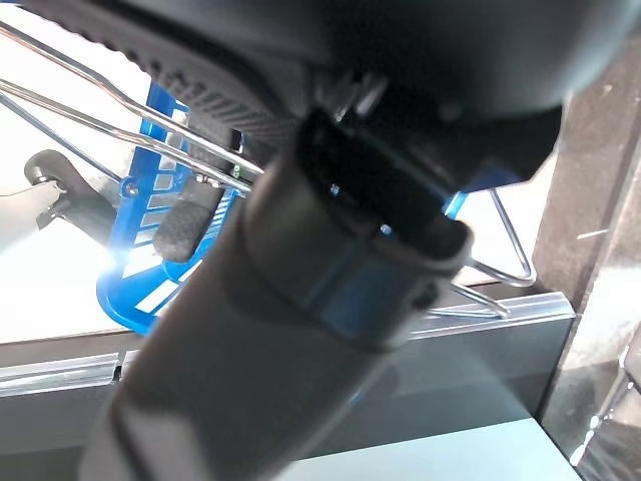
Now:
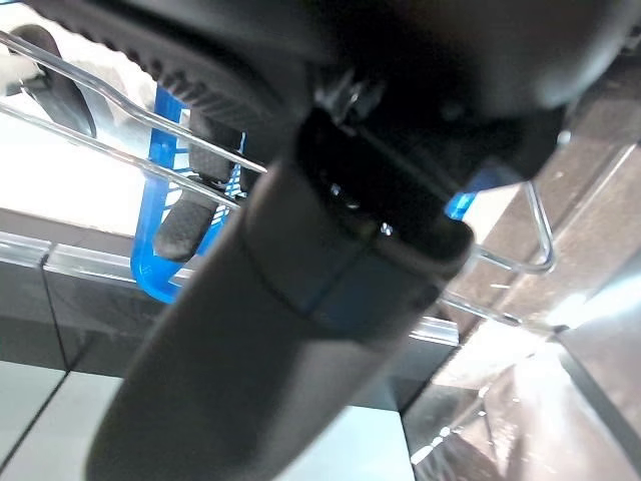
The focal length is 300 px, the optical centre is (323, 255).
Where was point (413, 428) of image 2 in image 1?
[556, 430]
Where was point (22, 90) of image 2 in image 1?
[53, 217]
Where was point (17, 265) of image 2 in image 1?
[95, 386]
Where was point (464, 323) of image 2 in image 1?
[570, 288]
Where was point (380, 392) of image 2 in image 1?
[503, 401]
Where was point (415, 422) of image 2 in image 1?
[556, 422]
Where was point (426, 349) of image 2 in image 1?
[540, 332]
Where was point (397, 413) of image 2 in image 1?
[532, 419]
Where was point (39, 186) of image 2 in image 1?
[95, 303]
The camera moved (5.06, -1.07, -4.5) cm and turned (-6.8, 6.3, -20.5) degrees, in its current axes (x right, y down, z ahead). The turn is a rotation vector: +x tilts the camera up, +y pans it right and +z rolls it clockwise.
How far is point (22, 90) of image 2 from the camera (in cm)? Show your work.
In image 1: (53, 217)
Lens distortion: too large to triangulate
Estimated depth ≈ 45.8 cm
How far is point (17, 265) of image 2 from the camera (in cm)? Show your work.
In image 1: (95, 386)
Lens distortion: small
Corrected for the turn = (95, 386) rotated by (6.8, -6.3, 20.5) degrees = (18, 259)
Disparity in y = 259 - 265 = -6 px, too small to triangulate
Estimated depth ≈ 49.1 cm
